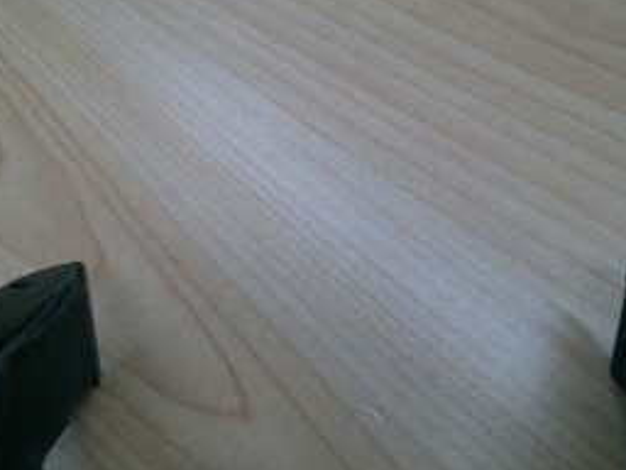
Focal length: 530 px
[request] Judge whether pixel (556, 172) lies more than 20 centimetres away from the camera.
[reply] no
